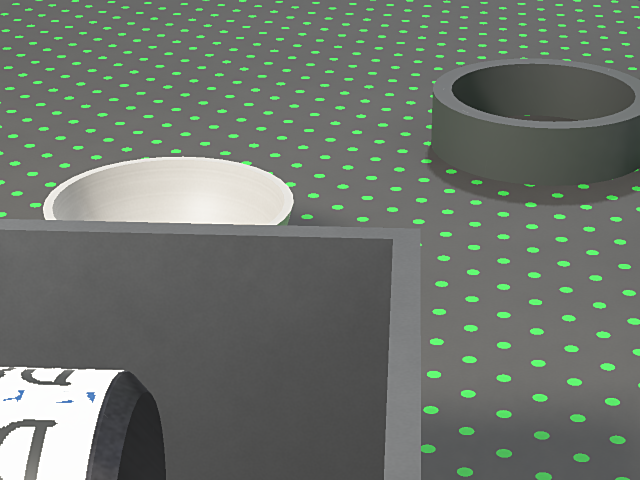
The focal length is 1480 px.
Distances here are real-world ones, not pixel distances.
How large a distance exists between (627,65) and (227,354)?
41.4 centimetres

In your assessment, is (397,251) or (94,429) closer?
(94,429)

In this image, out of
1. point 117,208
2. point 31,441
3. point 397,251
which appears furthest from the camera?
point 117,208

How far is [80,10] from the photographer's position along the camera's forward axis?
0.821 metres

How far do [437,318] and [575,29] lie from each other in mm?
349

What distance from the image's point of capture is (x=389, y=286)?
14.16 inches

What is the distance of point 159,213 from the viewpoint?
1.727ft

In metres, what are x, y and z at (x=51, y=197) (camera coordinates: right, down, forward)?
(-0.090, -0.014, 0.495)

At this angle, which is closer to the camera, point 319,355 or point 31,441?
point 31,441

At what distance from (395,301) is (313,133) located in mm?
322

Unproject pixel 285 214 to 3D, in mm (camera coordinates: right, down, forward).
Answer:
(-11, -8, 482)

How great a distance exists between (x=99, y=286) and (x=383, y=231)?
0.071 meters

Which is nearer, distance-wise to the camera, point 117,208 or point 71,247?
point 71,247

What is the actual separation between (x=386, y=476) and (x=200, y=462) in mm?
131

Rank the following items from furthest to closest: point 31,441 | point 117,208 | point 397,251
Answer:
point 117,208, point 397,251, point 31,441

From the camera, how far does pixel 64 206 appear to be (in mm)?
501

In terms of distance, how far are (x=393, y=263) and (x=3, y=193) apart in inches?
10.86

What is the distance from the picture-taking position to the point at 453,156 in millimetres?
602

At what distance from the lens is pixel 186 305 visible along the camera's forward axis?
0.365m

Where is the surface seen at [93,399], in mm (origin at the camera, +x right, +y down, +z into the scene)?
(-43, 30, 281)

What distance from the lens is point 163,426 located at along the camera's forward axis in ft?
1.246

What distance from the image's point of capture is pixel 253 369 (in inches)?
14.62

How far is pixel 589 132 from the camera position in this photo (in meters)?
0.577
